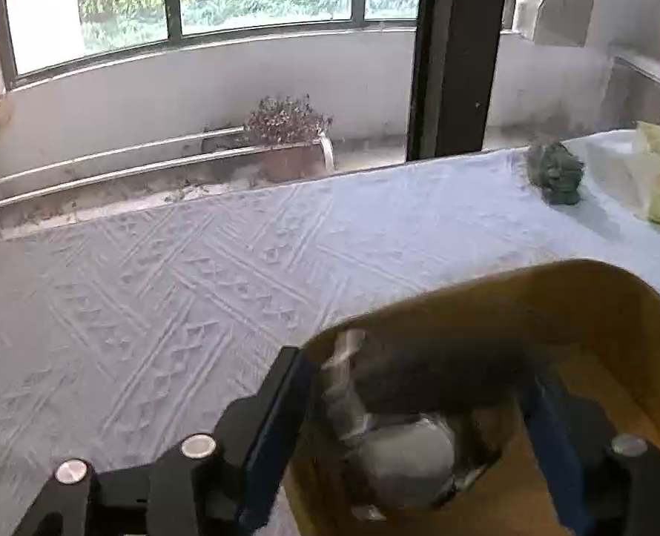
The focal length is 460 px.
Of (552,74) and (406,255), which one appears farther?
(552,74)

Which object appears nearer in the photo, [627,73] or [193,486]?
[193,486]

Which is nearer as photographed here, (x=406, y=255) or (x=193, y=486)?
(x=193, y=486)

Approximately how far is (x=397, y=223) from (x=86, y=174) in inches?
71.61

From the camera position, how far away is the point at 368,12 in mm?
1719

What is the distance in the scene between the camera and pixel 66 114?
1548 mm

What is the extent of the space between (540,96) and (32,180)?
2.400 meters

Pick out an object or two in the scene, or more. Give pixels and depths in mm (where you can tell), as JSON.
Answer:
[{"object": "dark-strapped watch", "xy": [409, 423]}, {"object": "yellow-brown tub", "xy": [654, 327], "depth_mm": 163}, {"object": "white-clothed desk", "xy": [157, 297], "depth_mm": 253}]

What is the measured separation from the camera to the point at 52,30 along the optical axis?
141.9 cm

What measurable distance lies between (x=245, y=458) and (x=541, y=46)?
2229mm

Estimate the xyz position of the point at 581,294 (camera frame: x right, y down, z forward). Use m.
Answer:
(0.113, 0.013, 0.184)

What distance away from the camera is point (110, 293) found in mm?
255

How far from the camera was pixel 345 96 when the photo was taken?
1791mm

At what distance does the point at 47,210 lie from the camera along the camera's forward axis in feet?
5.381

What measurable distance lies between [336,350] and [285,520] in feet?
0.243

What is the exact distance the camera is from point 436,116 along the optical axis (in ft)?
1.542

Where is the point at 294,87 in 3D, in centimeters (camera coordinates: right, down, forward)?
(-16.1, -71.2, 172.4)

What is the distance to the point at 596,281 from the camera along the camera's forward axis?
0.591 feet
